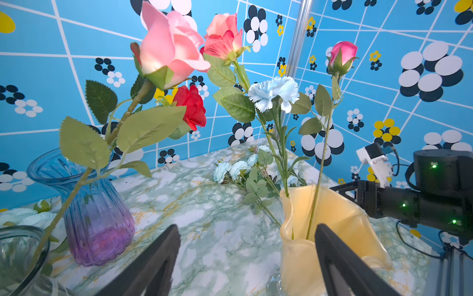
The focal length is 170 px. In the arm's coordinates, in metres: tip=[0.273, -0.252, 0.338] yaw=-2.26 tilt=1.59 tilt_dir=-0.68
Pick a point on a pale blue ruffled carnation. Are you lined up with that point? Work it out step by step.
Pale blue ruffled carnation: pixel (273, 93)
Where the gripper would land if it went straight down: below the picture
Offset right in the picture ≈ 0.032 m
Offset up in the picture ≈ 0.162 m
Picture right, in the arm's axes = (cos(yaw), sin(yaw)) = (cos(-2.26), sin(-2.26)) = (-0.636, -0.772)
Picture up, in the arm's axes = (-sin(yaw), cos(yaw)) = (0.772, -0.636)
Move = offset right · picture right + offset up · picture up = 0.032 · (-0.636, -0.772) + 0.162 · (0.772, -0.636) = (0.105, -0.128) m
Target = tip + move = (0.273, -0.252) + (0.105, -0.128) = (0.378, -0.380) m
Length of the move = √(0.105² + (-0.128)²) = 0.166 m
Lined up (within 0.02 m)? 0.166 ≥ 0.02, so no
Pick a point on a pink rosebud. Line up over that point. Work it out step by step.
Pink rosebud: pixel (345, 55)
Where the gripper would land if it went straight down: below the picture
Offset right in the picture ≈ 0.179 m
Offset up in the picture ≈ 0.289 m
Picture right, in the arm's axes = (cos(yaw), sin(yaw)) = (cos(-2.26), sin(-2.26)) = (-0.636, -0.772)
Picture up, in the arm's axes = (-sin(yaw), cos(yaw)) = (0.772, -0.636)
Move = offset right · picture right + offset up · picture up = 0.179 · (-0.636, -0.772) + 0.289 · (0.772, -0.636) = (0.109, -0.322) m
Target = tip + move = (0.273, -0.252) + (0.109, -0.322) = (0.382, -0.574) m
Length of the move = √(0.109² + (-0.322)²) = 0.340 m
Already lined up (within 0.02 m)? 0.340 ≥ 0.02, so no
